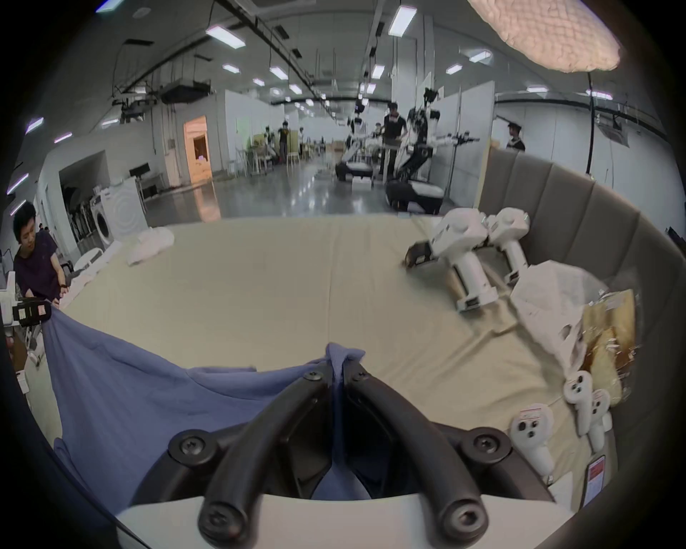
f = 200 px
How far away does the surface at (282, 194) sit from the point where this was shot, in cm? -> Depth: 298.1 centimeters.
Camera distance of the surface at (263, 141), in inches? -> Looks like 211.9 inches.
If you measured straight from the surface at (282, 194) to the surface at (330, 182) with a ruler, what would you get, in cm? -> They're about 103.4 centimeters apart.
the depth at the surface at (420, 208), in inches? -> Somewhere near 85.8 inches.
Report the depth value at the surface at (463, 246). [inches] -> Close to 14.4 inches.
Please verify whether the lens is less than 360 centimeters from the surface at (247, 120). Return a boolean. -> False
